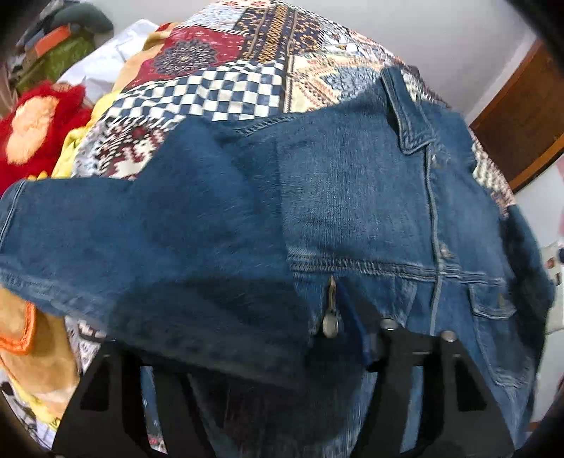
For the spot at pixel column 411, row 217 and the spot at pixel column 334, row 322, which is farther from the camera? Tell me briefly. The spot at pixel column 411, row 217.
For the spot at pixel column 394, row 328 and the spot at pixel column 375, row 248, which is farther from the camera? Tell me briefly. The spot at pixel column 375, row 248.
How far is the spot at pixel column 443, row 301 from me, looking through this camera? Tell me briefly. Estimated at 5.5 inches.
what depth is the spot at pixel column 326, row 228 at
Tell me briefly. Looks like 5.9 inches.
i need the depth for the spot at pixel column 283, row 202
Answer in a sentence. Its depth is about 6.0 inches.
Can you measure the spot at pixel column 334, row 322 to the spot at pixel column 394, row 328? Tell me briefly. Around 2.5 inches.
What's the as-the-crow-flies distance from the spot at pixel column 326, row 228 to the spot at pixel column 443, row 301? Answer in a sentence. It's about 4.8 inches.
